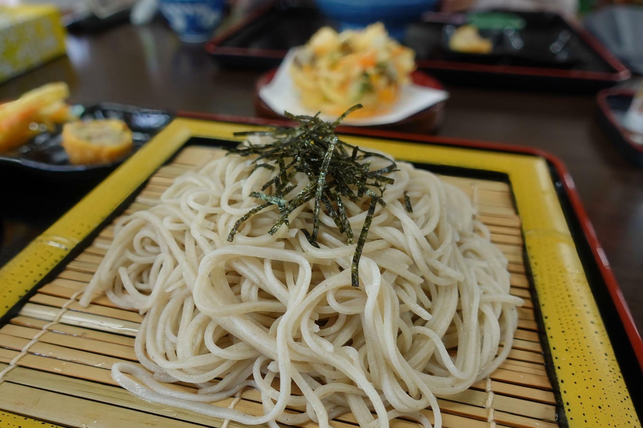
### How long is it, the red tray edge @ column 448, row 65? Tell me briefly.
Looks like 37.3 cm.

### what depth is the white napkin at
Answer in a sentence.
That's 37.9 cm.

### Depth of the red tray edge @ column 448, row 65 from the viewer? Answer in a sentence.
It's 44.6 cm away.

